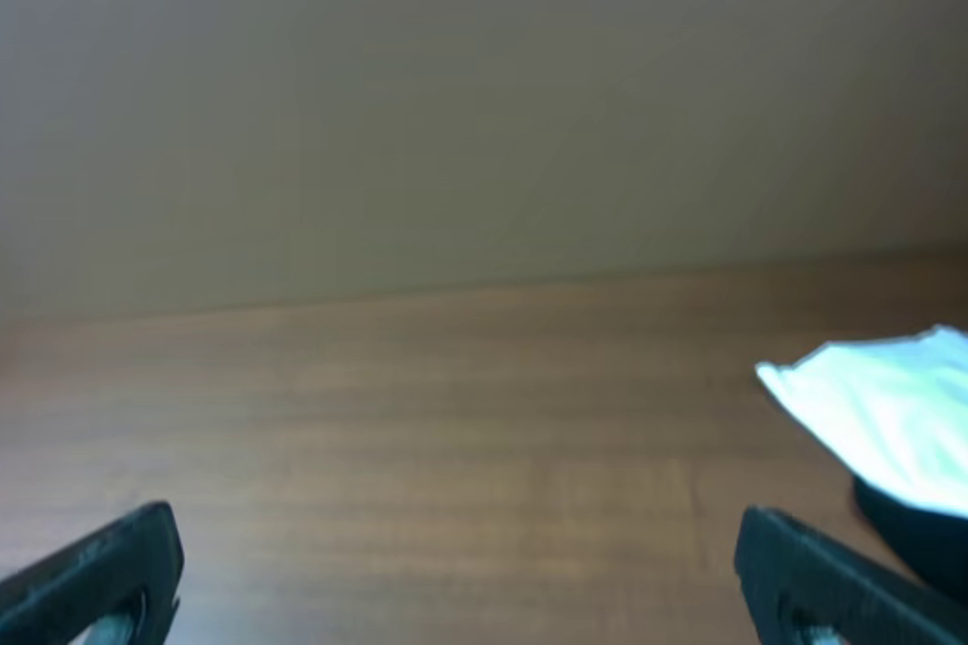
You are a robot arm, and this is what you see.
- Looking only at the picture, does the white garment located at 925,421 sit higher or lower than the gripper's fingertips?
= higher
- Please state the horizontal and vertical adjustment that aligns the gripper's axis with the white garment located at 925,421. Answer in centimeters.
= 30.4 right, then 15.2 down
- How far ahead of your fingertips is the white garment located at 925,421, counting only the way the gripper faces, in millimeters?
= 255
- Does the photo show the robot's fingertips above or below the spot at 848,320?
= below
